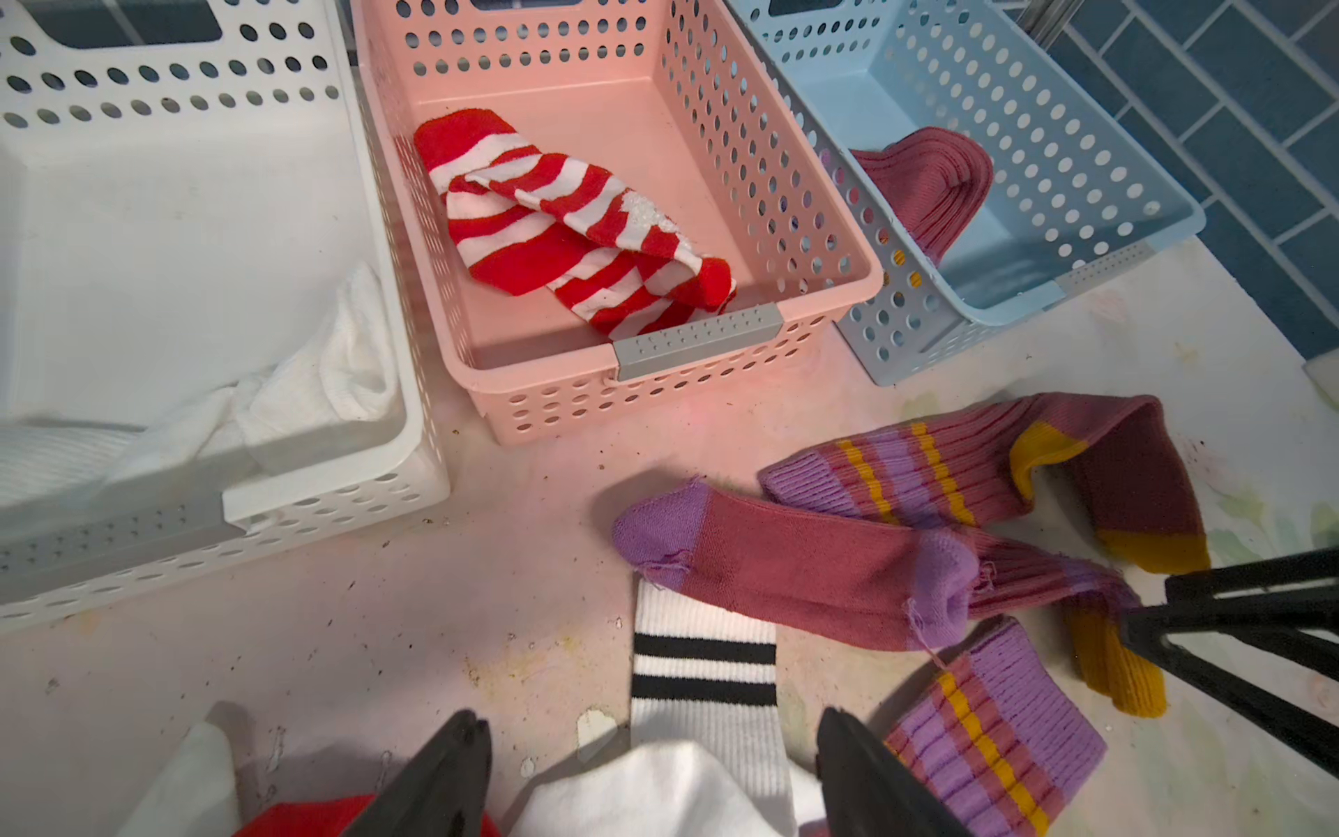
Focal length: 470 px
the white sock @ (704, 652) depth estimate:
23 cm
the mauve sock @ (872, 585) actual length:
18 cm
